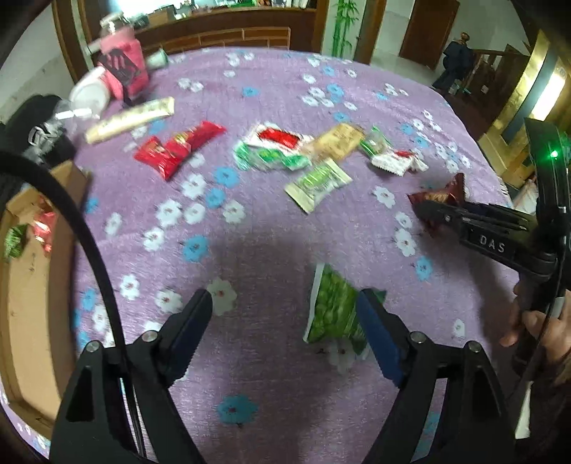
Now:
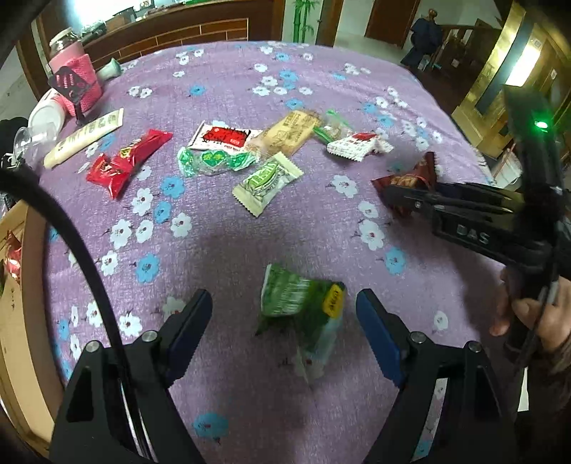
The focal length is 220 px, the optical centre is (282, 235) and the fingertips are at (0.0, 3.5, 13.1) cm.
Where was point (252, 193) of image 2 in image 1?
[305, 192]
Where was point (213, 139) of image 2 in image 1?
[269, 139]
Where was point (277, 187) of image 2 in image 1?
[327, 189]
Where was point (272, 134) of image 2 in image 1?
[323, 142]
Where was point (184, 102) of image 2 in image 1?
[237, 102]
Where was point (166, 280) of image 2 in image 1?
[214, 261]
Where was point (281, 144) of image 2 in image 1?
[331, 151]
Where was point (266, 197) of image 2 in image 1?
[317, 197]
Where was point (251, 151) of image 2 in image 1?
[304, 154]
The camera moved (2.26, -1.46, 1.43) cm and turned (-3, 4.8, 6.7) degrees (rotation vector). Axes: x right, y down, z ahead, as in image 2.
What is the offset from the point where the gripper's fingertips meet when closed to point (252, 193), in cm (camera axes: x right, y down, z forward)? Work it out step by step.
In image 1: (305, 192)
Lens distortion: small
With the camera's turn undone = (305, 192) rotated by (3, -4.8, -6.7) degrees = (281, 179)
Disparity in x = 281 - 252 = 29 px
Pixels from centre = 281 - 282 = -1 px
Depth = (focal length * move right - pixels from centre * move ahead) / disparity = (220 * 2.26 - (-1) * 1.43) / 29 = (497.2 - (-1.43)) / 29 = 498.63 / 29 = 17.2 cm
Right of the camera ≈ -2.5 cm
Down from the camera ≈ -3.4 cm
From the fingertips = (right, down, depth) - fingertips = (-2.5, -3.4, 17.2) - (0.0, 3.5, 13.1) = (-2.5, -6.9, 4.1) cm
If I closed now, would that point be between the fingertips? no
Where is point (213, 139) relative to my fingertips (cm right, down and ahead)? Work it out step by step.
In image 1: (269, 139)
Lens distortion: too large to triangulate
Depth by eye ≈ 19.0 cm
Right of the camera ≈ -6.6 cm
Down from the camera ≈ -9.3 cm
From the fingertips = (right, down, depth) - fingertips = (-6.6, -9.3, 19.0) - (0.0, 3.5, 13.1) = (-6.6, -12.8, 5.9) cm
If I closed now, would that point be between the fingertips? no
